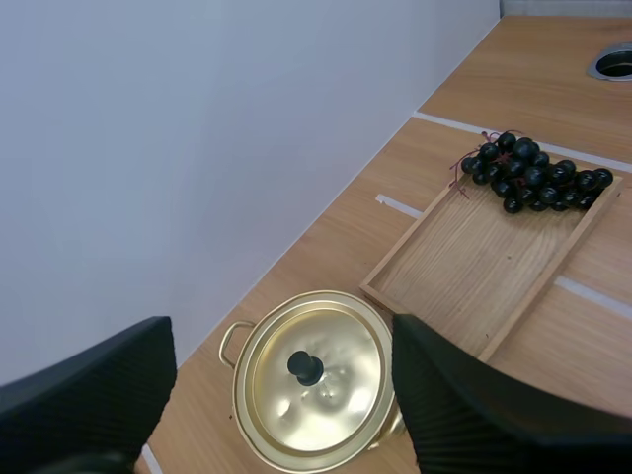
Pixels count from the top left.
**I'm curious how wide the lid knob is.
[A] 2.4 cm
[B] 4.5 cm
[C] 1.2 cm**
[A] 2.4 cm

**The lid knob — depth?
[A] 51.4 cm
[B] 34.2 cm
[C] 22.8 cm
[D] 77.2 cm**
[B] 34.2 cm

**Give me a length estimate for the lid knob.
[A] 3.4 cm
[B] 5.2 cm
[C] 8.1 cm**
[A] 3.4 cm

